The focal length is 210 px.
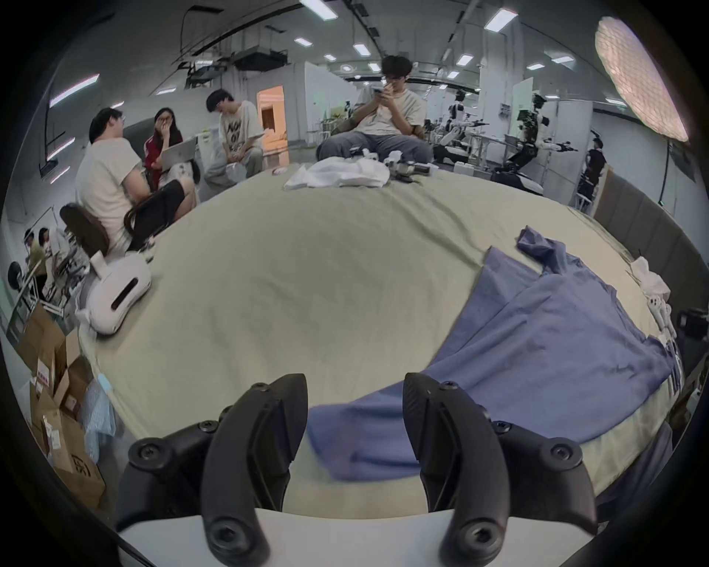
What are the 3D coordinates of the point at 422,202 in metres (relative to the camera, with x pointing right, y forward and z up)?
(0.176, 0.502, 0.212)

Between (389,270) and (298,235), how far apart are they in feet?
0.63

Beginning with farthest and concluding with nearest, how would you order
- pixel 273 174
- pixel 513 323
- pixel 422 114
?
pixel 422 114 → pixel 273 174 → pixel 513 323

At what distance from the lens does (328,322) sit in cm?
23.7

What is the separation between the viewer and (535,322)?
0.21 meters

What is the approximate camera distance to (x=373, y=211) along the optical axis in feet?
1.50

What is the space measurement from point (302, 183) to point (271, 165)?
4269 mm

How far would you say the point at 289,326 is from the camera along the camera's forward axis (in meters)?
0.23

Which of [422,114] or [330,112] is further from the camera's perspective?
[330,112]

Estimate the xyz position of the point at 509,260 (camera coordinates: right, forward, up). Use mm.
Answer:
(283, 317, 43)

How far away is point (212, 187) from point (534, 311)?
238.4cm

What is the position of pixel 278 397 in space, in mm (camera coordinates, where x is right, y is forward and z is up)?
(-33, 80, -50)

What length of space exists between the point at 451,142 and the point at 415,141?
3283 mm

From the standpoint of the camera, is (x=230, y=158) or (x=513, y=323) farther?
(x=230, y=158)

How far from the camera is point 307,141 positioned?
5.45 meters

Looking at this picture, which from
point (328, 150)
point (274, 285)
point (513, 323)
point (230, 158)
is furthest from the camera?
point (230, 158)

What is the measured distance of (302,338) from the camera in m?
0.22

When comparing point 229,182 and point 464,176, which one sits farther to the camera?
point 229,182

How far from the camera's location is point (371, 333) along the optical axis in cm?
22.6

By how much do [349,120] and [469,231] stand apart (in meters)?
1.43

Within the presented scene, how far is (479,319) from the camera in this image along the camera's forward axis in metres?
0.23

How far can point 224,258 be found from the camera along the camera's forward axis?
1.117 ft
